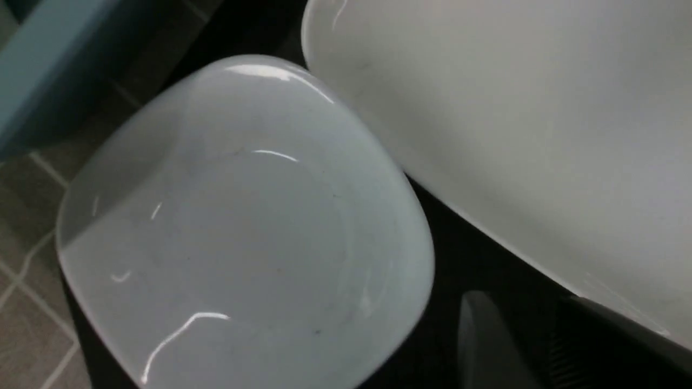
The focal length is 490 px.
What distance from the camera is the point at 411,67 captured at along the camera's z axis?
0.605 feet

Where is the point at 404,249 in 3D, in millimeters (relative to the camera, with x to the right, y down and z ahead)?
(20, 18, 175)

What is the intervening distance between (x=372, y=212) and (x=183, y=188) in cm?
7.2

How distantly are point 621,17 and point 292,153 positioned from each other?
0.428 ft

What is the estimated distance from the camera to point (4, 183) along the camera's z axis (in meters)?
0.204

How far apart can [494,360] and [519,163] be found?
111 millimetres

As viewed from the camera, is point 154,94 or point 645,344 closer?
point 645,344

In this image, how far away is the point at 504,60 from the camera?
7.19 inches

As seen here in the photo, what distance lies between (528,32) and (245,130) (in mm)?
111

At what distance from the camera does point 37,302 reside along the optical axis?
204 mm

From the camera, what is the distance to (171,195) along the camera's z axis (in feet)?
0.603

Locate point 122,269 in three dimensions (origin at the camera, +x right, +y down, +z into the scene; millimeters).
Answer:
(-83, 25, 180)

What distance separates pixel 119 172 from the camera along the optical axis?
17.5 cm

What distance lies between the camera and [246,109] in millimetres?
173

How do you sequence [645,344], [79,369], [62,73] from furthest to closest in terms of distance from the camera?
[79,369] → [62,73] → [645,344]

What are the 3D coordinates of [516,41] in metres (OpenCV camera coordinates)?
(0.063, -0.059, 0.182)

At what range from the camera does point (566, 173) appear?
18.2cm

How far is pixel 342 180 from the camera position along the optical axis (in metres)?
0.181

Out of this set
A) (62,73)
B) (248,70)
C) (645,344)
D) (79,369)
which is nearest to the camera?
(645,344)

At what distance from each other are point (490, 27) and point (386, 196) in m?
0.075

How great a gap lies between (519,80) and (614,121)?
3.7cm

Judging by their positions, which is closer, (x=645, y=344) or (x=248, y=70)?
(x=645, y=344)
